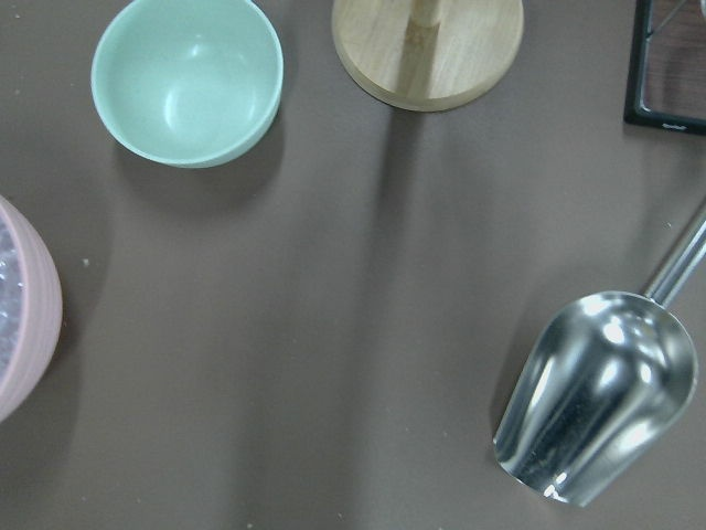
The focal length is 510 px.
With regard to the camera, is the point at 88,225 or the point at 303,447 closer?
the point at 303,447

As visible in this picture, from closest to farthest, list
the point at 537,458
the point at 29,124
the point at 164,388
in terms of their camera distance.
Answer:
the point at 537,458 < the point at 164,388 < the point at 29,124

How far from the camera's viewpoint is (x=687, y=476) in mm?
348

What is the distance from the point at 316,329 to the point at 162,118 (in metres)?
0.200

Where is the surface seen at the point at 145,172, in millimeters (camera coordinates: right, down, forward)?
(-164, -71, 399)

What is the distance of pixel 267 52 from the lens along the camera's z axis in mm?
363

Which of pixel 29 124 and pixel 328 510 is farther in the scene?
pixel 29 124

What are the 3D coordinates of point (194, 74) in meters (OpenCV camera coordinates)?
(-0.125, -0.148, 0.400)

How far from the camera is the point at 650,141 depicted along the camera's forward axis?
15.06 inches

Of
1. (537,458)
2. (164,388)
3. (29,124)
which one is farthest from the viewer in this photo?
(29,124)

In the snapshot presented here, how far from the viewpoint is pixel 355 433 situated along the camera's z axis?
363 mm

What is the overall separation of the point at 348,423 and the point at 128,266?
203mm

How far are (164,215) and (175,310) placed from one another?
0.074 m

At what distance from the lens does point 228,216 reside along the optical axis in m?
0.391

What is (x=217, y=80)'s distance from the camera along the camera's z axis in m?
0.400

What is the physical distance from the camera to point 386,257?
1.247 feet

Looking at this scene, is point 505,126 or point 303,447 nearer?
point 303,447

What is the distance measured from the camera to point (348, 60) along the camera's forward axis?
397 mm

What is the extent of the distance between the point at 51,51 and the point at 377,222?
306mm

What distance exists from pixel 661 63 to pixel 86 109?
1.475 feet

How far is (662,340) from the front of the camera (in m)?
0.326

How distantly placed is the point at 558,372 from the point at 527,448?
56 mm

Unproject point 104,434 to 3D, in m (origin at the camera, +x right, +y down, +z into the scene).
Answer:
(-0.183, 0.125, 0.372)
